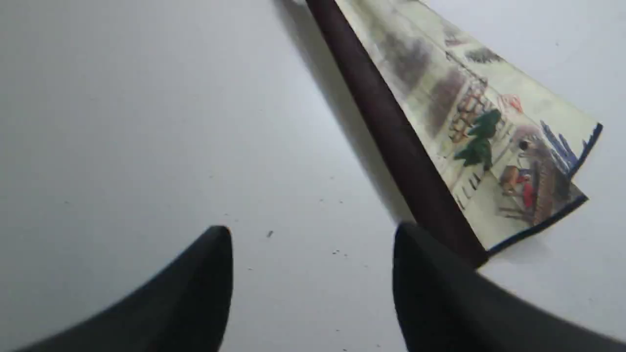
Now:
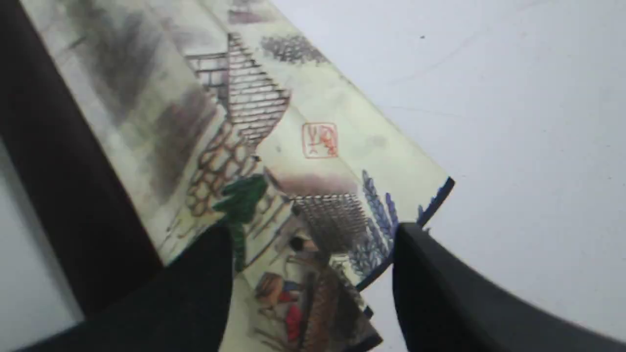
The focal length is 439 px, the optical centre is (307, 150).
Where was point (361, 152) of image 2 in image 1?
[537, 110]
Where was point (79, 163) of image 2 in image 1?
[392, 119]
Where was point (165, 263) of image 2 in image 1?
[440, 173]
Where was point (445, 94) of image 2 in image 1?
[583, 71]
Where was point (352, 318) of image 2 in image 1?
[566, 186]
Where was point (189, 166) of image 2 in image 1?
[451, 112]
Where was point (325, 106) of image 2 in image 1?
[508, 85]
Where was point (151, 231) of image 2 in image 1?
[430, 155]
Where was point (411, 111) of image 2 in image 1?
[563, 83]
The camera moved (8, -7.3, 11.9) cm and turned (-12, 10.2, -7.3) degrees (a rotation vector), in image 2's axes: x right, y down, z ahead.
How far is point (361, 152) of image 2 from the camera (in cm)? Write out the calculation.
Match in image 1: (537, 110)
Lens distortion: small
Corrected for the turn = (537, 110) rotated by (12, -10.2, 7.3) degrees = (460, 45)
Disparity in y = 45 - 152 = -107 px
Pixels from centre = 45 - 150 = -105 px
Depth = (focal length × move down - pixels from centre × move ahead) / disparity = (439 × (-7.3) - (-105) × 11.9) / (-107) = (-3204.7 - (-1249.5)) / (-107) = -1955.2 / (-107) = 18.3 cm
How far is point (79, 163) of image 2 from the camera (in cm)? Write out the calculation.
Match in image 1: (392, 119)
Lens distortion: small
Corrected for the turn = (392, 119) rotated by (12, -10.2, 7.3) degrees = (324, 32)
Disparity in x = 324 - 79 = 245 px
Pixels from centre = 324 - 307 = 17 px
Depth = (focal length × move right - pixels from centre × move ahead) / disparity = (439 × 8 - 17 × 11.9) / 245 = (3512 - 202.3) / 245 = 3309.7 / 245 = 13.5 cm
